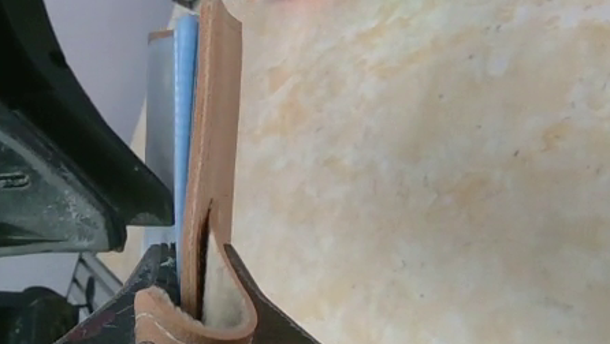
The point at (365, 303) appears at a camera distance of 35cm.
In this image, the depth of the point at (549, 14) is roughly 31cm.
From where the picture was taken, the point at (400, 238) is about 34cm away.
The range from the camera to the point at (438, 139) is 34cm.
